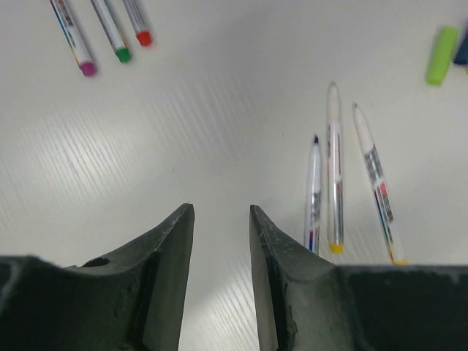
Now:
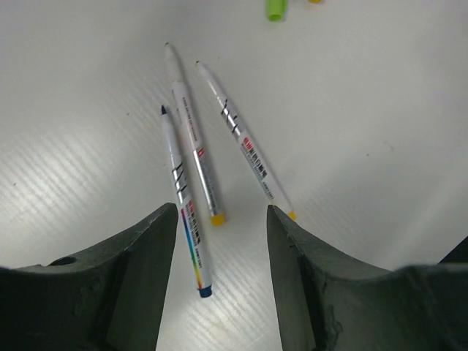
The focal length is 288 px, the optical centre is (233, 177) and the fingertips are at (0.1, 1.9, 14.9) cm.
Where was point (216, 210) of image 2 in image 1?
[340, 239]
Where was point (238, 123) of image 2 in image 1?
[378, 168]
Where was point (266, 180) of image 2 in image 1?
[391, 224]
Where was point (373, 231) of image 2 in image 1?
out of view
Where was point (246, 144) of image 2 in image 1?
[381, 188]
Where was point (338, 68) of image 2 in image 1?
out of view
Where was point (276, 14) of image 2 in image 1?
[436, 80]
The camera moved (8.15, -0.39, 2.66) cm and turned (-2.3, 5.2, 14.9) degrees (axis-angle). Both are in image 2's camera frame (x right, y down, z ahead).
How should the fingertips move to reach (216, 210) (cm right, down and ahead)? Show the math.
In image 1: (340, 239)
Lens distortion: small
Without the rotation = (340, 239) rotated by (2.3, -5.2, -14.9) degrees = (321, 200)
Disparity in x = 321 − 216 = 105 px
Pixels from centre = 321 − 233 = 88 px
Depth = (focal length × move right − pixels from centre × move ahead) ÷ disparity = (288 × 8.15 − 88 × 2.66) ÷ 105 = (2347.2 − 234.08) ÷ 105 = 2113.12 ÷ 105 = 20.1 cm
Right of the camera = (x − centre x) × depth ÷ focal length = (216 − 233) × 20.1 ÷ 288 = -1.2 cm
Down from the camera = (y − centre y) × depth ÷ focal length = (210 − 177) × 20.1 ÷ 288 = 2.3 cm
Offset = (right, down, depth) − fingertips = (-1.2, 2.3, 20.1) − (0.1, 1.9, 14.9) = (-1.3, 0.4, 5.2) cm
Would the fingertips close on that exact spot? no
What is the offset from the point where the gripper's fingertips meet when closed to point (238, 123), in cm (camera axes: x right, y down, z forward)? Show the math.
In image 1: (378, 168)
Lens distortion: small
Without the rotation = (378, 168) rotated by (2.3, -5.2, -14.9) degrees = (339, 125)
Disparity in x = 339 − 238 = 101 px
Pixels from centre = 339 − 233 = 106 px
Depth = (focal length × move right − pixels from centre × move ahead) ÷ disparity = (288 × 8.15 − 106 × 2.66) ÷ 101 = (2347.2 − 281.96) ÷ 101 = 2065.24 ÷ 101 = 20.4 cm
Right of the camera = (x − centre x) × depth ÷ focal length = (238 − 233) × 20.4 ÷ 288 = 0.4 cm
Down from the camera = (y − centre y) × depth ÷ focal length = (123 − 177) × 20.4 ÷ 288 = -3.8 cm
Offset = (right, down, depth) − fingertips = (0.4, -3.8, 20.4) − (0.1, 1.9, 14.9) = (0.3, -5.7, 5.5) cm
Would the fingertips close on that exact spot? no
